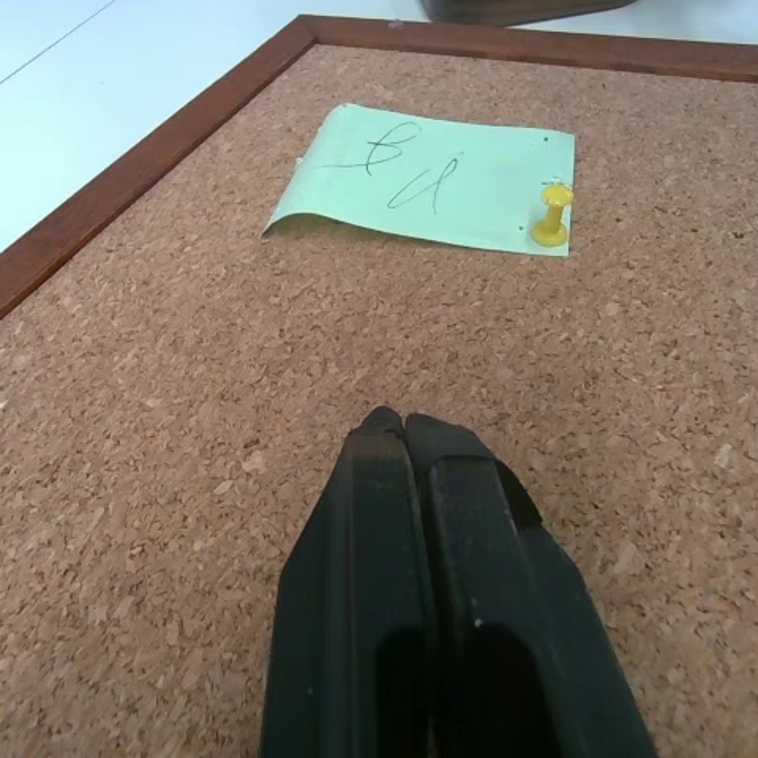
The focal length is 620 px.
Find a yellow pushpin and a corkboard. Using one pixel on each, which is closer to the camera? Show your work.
Yellow pushpin: pixel (548, 229), depth ≈ 13.5 cm
Corkboard: pixel (75, 520), depth ≈ 10.6 cm
Depths: 10.6 < 13.5
Closer to the camera: corkboard
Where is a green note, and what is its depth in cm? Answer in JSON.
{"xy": [454, 182], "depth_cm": 15.4}
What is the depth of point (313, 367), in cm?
12.1
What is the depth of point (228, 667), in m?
0.087
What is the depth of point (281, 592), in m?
0.068
